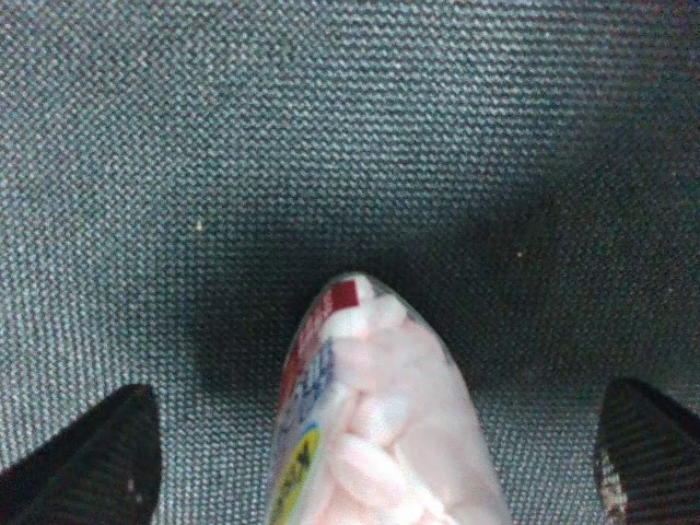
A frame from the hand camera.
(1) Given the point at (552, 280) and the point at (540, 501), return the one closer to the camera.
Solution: the point at (552, 280)
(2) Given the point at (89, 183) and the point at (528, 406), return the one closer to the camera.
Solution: the point at (89, 183)
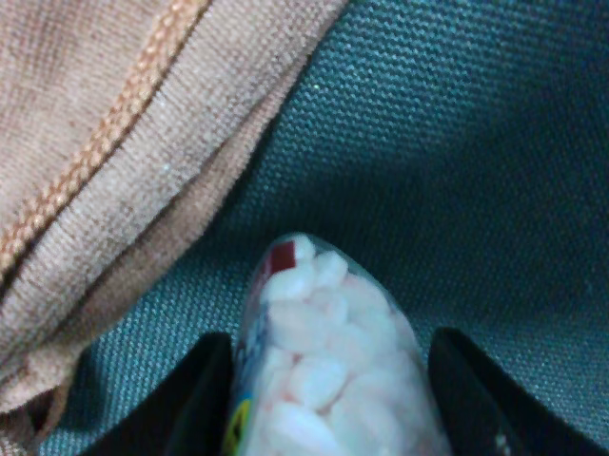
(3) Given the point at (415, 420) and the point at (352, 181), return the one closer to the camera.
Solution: the point at (415, 420)
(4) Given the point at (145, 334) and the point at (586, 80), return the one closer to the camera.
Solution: the point at (586, 80)
